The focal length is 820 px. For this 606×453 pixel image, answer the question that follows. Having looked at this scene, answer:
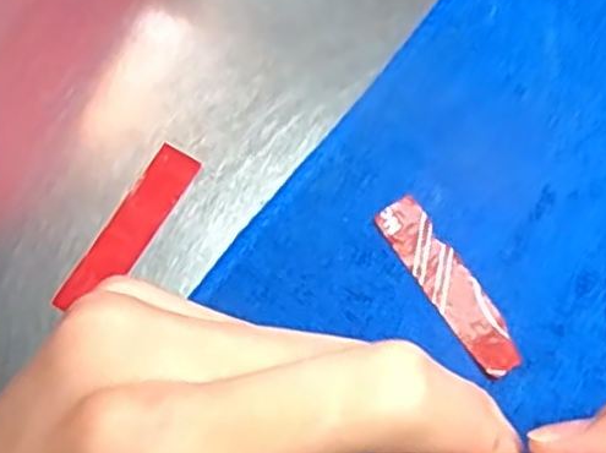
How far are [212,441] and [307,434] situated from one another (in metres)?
0.015

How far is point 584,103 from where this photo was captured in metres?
0.260

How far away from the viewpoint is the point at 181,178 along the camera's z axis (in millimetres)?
252

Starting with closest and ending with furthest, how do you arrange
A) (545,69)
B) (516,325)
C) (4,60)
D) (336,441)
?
1. (336,441)
2. (516,325)
3. (545,69)
4. (4,60)

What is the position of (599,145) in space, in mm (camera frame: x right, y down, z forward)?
(93, -26, 255)

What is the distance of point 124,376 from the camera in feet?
0.473

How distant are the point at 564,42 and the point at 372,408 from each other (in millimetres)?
180

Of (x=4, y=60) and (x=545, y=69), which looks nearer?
(x=545, y=69)

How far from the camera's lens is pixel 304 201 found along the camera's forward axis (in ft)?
0.815

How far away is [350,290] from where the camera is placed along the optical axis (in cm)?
24.0

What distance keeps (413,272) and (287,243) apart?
0.038 meters

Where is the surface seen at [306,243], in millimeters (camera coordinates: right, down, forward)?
(1, 5, 244)

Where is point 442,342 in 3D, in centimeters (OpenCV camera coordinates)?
(4.0, 3.3, 23.5)

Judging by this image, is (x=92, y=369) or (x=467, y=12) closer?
(x=92, y=369)

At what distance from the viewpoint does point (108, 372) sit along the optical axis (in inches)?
5.69

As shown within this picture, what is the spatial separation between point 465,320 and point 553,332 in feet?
0.085

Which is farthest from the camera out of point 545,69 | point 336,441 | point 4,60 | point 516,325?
point 4,60

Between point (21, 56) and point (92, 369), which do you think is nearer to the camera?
point (92, 369)

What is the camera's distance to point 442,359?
233mm

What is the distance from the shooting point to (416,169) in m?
0.252

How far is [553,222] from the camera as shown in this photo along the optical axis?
247mm

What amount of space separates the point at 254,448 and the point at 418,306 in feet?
0.385
